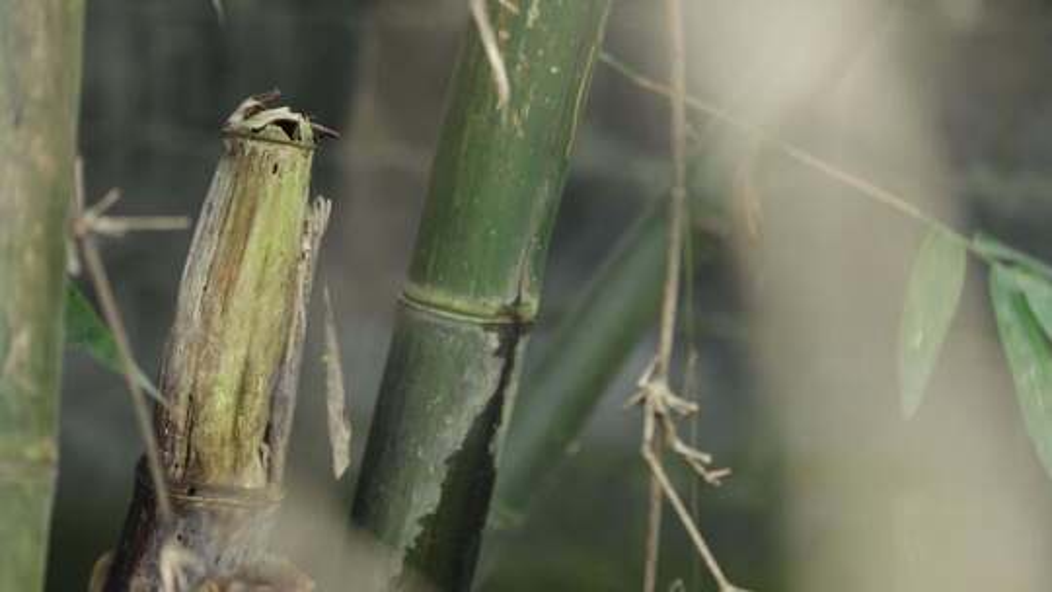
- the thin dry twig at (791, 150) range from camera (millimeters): 1558
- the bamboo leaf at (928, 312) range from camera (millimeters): 1583
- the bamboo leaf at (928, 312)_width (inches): 1.1
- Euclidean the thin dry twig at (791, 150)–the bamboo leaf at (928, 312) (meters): 0.132
